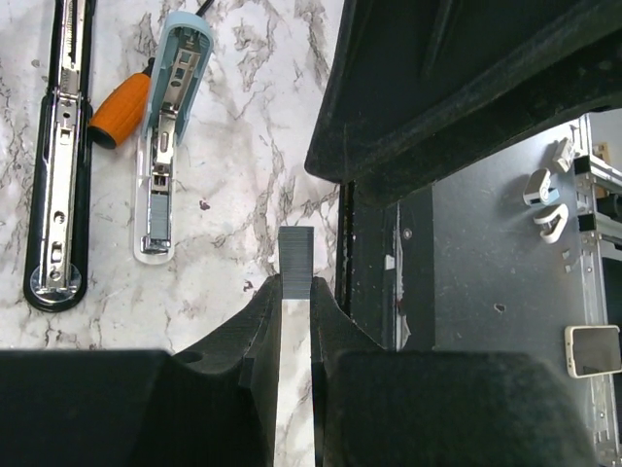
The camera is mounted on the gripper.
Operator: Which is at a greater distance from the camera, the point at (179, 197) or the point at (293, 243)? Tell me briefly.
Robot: I'd go with the point at (179, 197).
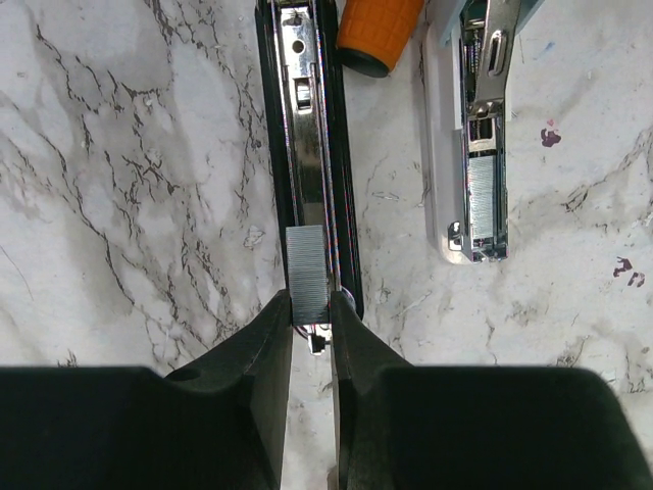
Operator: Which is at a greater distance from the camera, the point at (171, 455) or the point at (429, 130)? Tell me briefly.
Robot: I'd go with the point at (429, 130).
